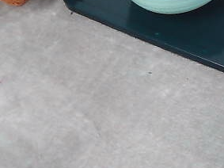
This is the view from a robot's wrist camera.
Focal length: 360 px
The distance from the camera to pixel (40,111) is thirty-five centimetres.
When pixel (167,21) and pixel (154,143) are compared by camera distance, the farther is pixel (167,21).
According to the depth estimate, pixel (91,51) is thirty-seven centimetres from the camera.
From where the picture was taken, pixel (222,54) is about thirty-three centimetres away.
